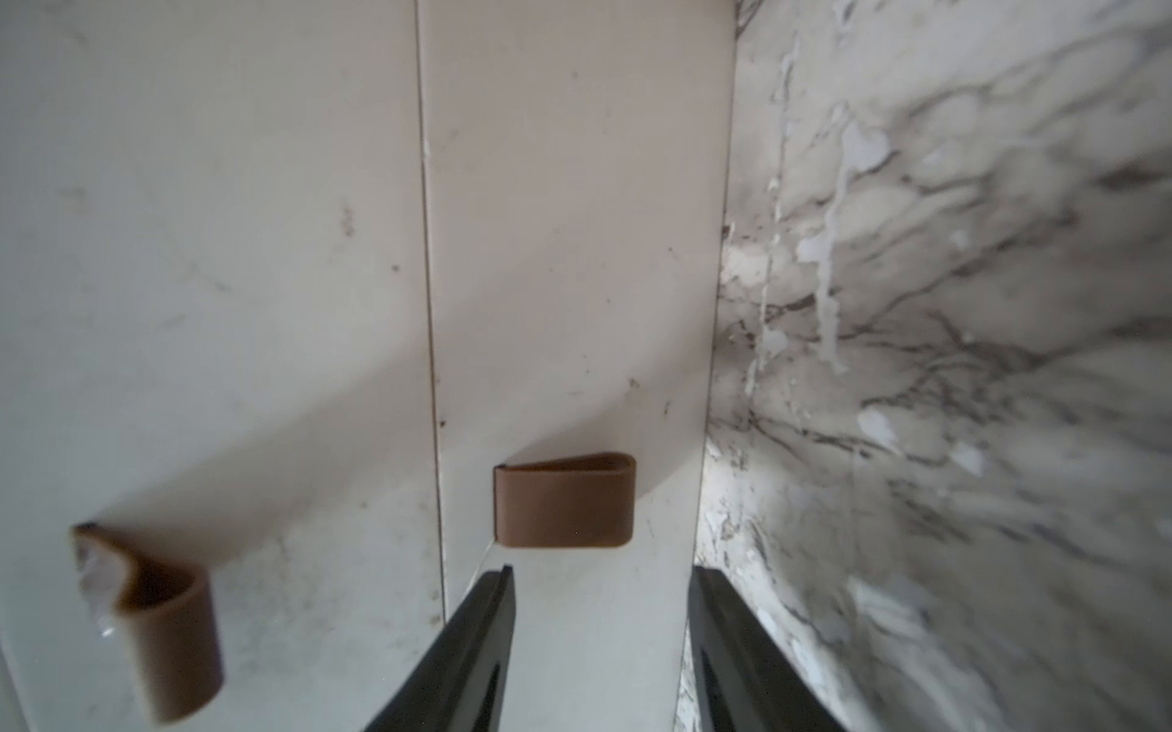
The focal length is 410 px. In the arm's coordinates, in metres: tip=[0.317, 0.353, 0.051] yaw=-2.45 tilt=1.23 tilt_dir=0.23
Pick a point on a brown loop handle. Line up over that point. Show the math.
Brown loop handle: pixel (566, 501)
Where the gripper would land: (591, 597)
Offset right in the image ≈ -0.010 m
Offset up in the image ≈ 0.018 m
Image right, in the arm's axes = (cos(yaw), sin(yaw)) = (cos(-2.45), sin(-2.45)) = (-0.770, -0.638)
Image up, in the arm's axes = (-sin(yaw), cos(yaw)) = (0.638, -0.770)
Move = offset right × image right + offset up × image up = -0.010 × (-0.770, -0.638) + 0.018 × (0.638, -0.770) = (0.019, -0.007) m
Goal = tip + move = (0.317, 0.353) + (0.019, -0.007) = (0.336, 0.346) m
Length of the move = √(0.019² + (-0.007)²) = 0.02025 m
Lined up already (within 0.02 m)? 0.02025 ≥ 0.02, so no
